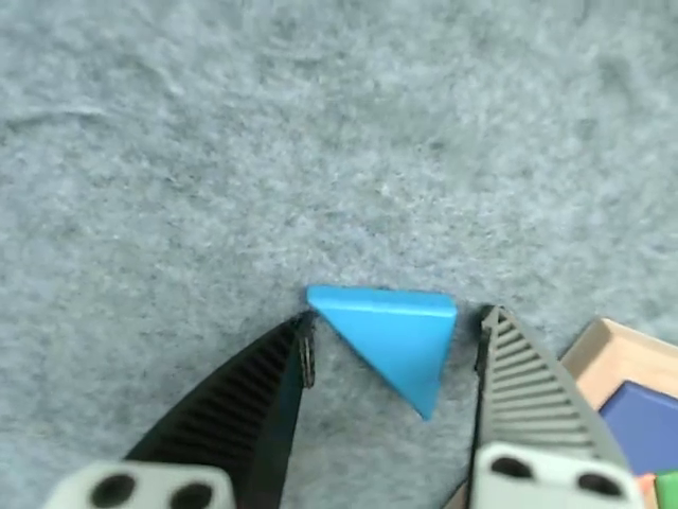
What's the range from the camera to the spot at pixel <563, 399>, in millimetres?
89 mm
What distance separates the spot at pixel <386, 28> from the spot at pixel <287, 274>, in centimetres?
5.7 cm
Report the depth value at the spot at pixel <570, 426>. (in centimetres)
8.3 cm
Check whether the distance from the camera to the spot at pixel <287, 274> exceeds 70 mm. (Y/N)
Y
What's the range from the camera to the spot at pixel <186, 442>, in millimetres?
84 mm
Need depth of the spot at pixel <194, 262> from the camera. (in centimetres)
11.3 cm
